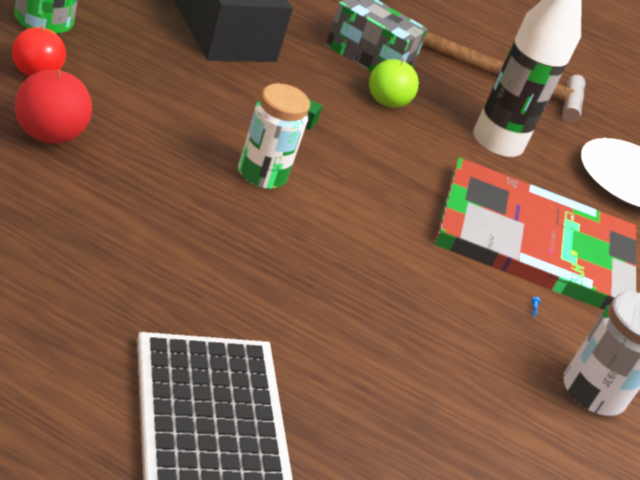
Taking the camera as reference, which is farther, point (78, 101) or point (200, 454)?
point (78, 101)

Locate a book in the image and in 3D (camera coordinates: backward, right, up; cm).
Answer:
[537,235], at (-132.1, 26.7, 0.6)

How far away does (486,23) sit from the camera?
5.841ft

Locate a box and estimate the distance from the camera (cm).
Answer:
(374, 34), 152.0 cm

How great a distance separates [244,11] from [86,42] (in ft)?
0.690

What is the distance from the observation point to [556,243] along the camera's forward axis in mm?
1319

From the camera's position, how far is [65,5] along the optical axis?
136.6 centimetres

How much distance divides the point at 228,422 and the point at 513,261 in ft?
1.495

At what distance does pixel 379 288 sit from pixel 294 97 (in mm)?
238

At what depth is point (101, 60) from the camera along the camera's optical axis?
1380 mm

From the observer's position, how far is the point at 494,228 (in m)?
1.306

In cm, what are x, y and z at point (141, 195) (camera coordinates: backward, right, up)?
(-120.2, -20.0, 5.0)

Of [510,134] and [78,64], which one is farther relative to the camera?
[510,134]

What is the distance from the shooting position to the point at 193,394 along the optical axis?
0.989m

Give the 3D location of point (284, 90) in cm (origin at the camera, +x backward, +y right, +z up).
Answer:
(-123.0, -4.1, 17.1)

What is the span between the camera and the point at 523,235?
4.305 ft

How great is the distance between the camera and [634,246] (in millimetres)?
1363

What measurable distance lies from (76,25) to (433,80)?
20.42 inches

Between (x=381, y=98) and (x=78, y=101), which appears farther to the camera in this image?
(x=381, y=98)
